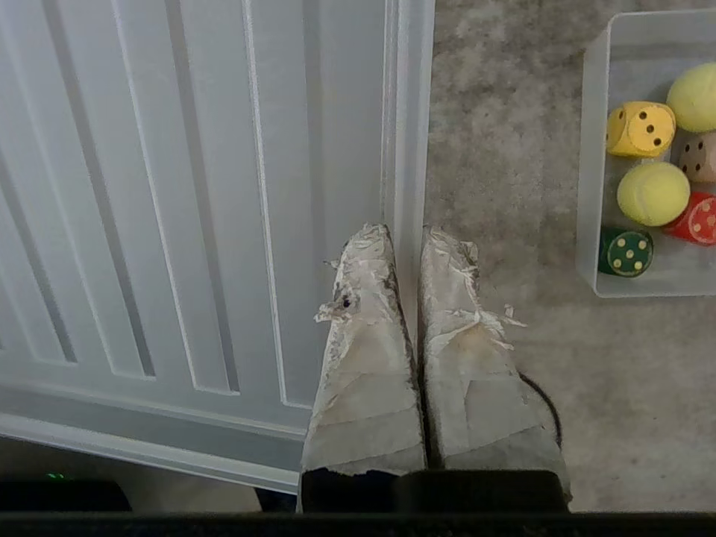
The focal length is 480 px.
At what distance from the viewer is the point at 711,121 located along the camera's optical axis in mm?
461

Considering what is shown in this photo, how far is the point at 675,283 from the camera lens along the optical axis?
1.620 feet

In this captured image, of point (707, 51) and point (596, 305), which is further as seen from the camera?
point (596, 305)

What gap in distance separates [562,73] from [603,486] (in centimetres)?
49.9

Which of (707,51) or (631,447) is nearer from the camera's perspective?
(707,51)

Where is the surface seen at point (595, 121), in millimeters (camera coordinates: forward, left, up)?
(471, -233, 144)

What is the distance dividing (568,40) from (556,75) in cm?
3.7

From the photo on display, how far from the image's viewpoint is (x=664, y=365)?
0.566 m

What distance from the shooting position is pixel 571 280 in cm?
55.2

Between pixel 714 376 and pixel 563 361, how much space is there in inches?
7.23

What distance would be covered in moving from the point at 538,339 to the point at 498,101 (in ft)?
0.907

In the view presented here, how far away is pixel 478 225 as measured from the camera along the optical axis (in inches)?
21.53

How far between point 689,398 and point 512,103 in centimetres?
41.2

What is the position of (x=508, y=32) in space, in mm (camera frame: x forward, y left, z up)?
(507, -159, 249)

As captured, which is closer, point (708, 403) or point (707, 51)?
point (707, 51)

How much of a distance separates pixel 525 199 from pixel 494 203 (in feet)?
0.111

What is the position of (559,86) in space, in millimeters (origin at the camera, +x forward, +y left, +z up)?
(513, -216, 194)

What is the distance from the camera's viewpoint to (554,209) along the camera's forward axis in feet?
1.762

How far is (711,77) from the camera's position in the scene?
17.63 inches

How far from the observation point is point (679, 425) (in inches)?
22.84

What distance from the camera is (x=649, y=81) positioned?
498mm
